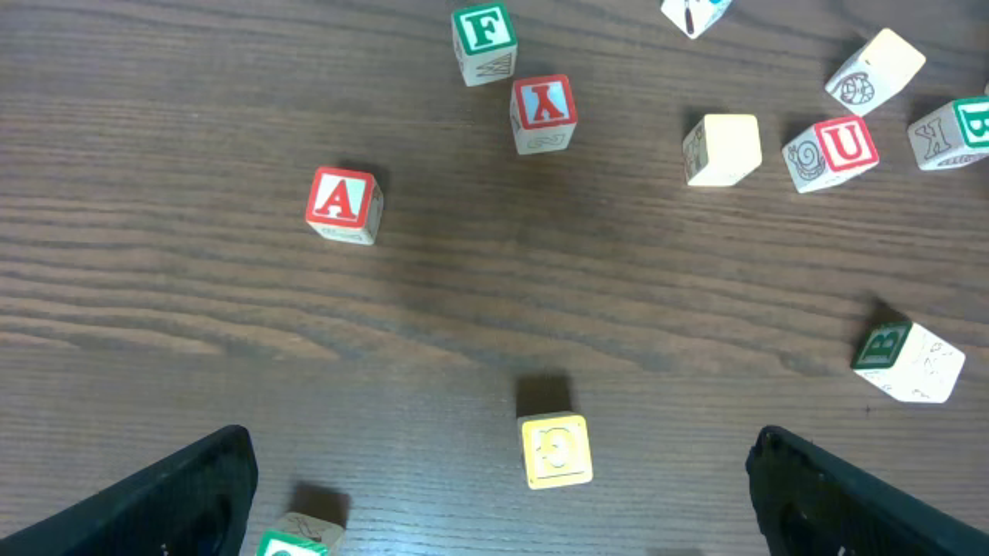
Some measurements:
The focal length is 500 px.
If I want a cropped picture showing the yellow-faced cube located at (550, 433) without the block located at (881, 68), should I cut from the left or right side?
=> right
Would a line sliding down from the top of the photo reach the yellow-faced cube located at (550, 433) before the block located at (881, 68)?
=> no
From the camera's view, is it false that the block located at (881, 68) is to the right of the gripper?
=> no
